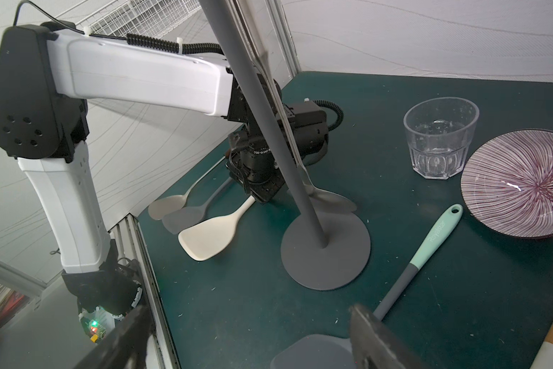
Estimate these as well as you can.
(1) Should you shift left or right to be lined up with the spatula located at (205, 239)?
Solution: left
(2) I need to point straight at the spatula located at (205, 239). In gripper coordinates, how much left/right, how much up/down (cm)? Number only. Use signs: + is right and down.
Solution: -8.6, 22.6
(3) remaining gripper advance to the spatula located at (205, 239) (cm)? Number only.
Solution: 32.7
